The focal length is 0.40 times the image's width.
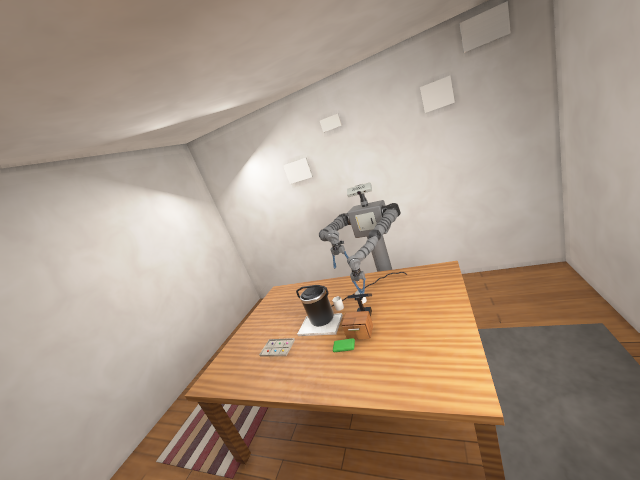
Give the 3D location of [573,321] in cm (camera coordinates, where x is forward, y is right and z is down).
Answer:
(217.3, 204.1, 65.6)

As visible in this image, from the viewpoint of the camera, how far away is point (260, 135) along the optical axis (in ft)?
10.826

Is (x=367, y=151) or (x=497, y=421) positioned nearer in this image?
(x=497, y=421)

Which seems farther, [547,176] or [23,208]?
[547,176]

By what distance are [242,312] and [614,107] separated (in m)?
4.268

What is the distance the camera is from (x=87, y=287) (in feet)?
7.771

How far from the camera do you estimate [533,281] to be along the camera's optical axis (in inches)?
107.52

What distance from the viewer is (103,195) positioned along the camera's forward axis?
262.2 cm

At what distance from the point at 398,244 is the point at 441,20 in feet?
7.190

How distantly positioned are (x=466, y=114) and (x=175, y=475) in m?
3.979

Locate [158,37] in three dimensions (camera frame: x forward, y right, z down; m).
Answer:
(1.133, -0.678, -0.850)

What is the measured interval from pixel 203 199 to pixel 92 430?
2.640 meters

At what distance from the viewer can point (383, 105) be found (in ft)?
9.083

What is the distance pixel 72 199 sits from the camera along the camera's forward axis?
2390mm

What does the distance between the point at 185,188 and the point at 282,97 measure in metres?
1.696

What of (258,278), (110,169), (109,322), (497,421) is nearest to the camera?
(497,421)

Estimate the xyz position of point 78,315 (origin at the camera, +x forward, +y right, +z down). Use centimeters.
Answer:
(227.6, -203.7, 63.7)

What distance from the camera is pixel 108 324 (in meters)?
2.459

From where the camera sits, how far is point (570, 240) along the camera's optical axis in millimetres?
2651

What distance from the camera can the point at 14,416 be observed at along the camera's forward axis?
1.858 meters

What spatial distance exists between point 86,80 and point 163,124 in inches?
48.01

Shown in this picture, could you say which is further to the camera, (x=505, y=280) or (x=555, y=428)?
(x=505, y=280)

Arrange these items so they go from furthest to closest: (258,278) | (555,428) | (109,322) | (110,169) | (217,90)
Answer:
(258,278) > (110,169) > (109,322) > (217,90) > (555,428)
